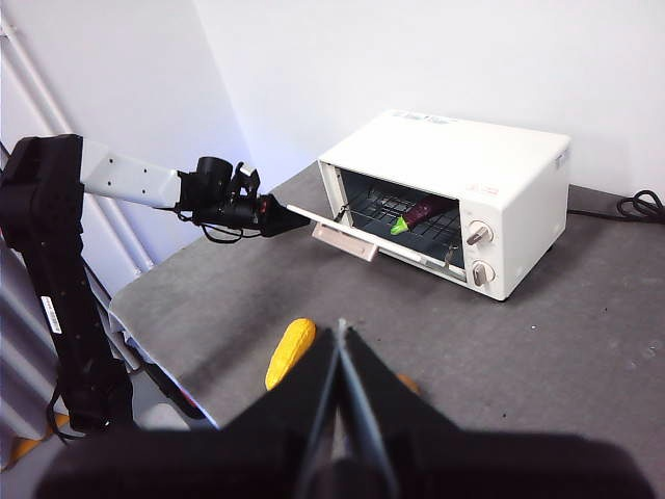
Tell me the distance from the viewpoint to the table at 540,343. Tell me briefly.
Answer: Estimated at 67cm.
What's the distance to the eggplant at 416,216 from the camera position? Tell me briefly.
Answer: Its depth is about 74cm.
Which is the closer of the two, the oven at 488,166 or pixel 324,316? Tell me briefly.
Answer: The oven at 488,166 is closest.
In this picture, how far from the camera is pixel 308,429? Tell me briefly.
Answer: Estimated at 8cm.
